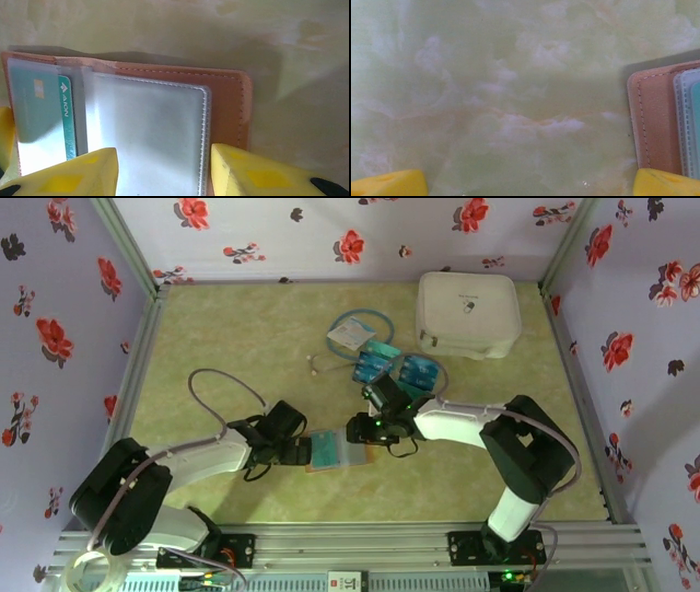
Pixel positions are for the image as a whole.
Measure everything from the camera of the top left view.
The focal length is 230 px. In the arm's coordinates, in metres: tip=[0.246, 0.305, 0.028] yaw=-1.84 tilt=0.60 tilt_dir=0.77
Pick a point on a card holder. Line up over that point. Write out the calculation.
Card holder: at (229, 102)
Going straight down, the gripper lands at: (175, 146)
Error right in the picture ≈ 0.023 m
Error up in the picture ≈ 0.022 m
Picture right, in the arm's axes = (cos(yaw), sin(yaw)) = (cos(-1.84), sin(-1.84)) = (-0.266, -0.964)
Picture up, in the arm's axes = (-sin(yaw), cos(yaw)) = (0.964, -0.266)
Move = error right · picture right + error up · picture up = 0.023 · (-0.266, -0.964) + 0.022 · (0.964, -0.266) = (0.015, -0.028) m
New position = tip + move = (0.246, 0.305) + (0.015, -0.028) = (0.261, 0.277) m
Distance to move = √(0.015² + (-0.028)²) = 0.032 m
Lined up before the move (within 0.02 m)? 0.032 ≥ 0.02, so no
